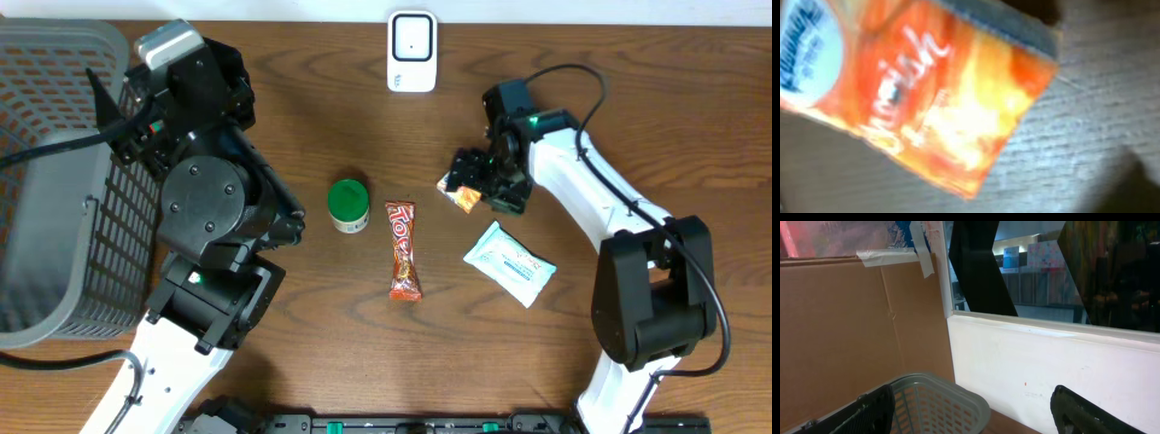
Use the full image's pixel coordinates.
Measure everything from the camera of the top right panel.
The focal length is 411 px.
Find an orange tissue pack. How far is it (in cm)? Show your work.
Position in the image: (913, 77)
Endpoints: (782, 0), (1021, 117)
Apparent size = √((1021 - 782)² + (117 - 0)²) = 266 px
Physical size ≈ 6.3 cm
Distance from the camera = focal length × physical size / apparent size = 411 × 6.3 / 266 = 9.7 cm
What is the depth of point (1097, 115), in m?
0.127
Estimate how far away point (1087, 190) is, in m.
0.140
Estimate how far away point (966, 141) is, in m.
0.098
